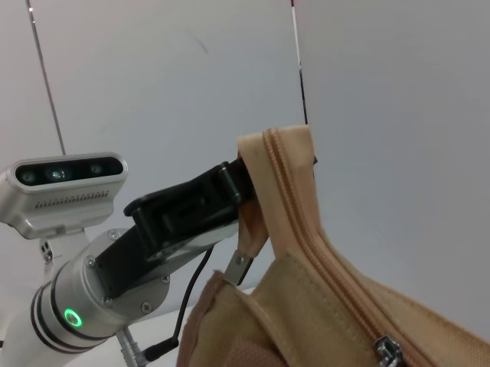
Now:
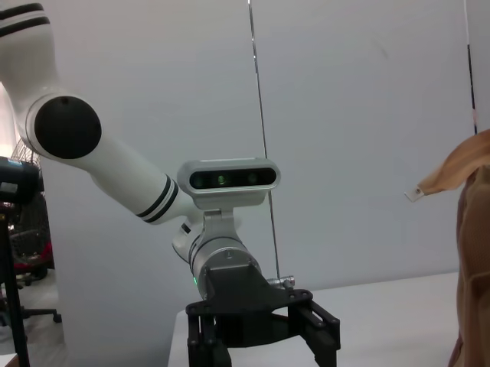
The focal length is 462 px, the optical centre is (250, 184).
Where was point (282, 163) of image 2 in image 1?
hidden
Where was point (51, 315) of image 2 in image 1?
out of view
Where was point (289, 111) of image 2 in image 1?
[88, 119]
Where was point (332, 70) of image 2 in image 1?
[138, 67]
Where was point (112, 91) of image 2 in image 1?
out of view
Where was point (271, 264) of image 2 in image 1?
hidden
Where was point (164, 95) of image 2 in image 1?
out of view
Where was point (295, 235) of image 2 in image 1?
hidden
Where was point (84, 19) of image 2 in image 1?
out of view
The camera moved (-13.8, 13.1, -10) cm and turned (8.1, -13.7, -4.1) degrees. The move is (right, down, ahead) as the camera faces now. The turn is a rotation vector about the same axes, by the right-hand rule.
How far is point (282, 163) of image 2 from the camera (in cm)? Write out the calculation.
Same point in image 1: hidden, so can't triangulate
Depth ≈ 86.9 cm
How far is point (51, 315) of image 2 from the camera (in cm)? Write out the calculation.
Same point in image 1: out of view, so can't triangulate
Depth ≈ 247.4 cm
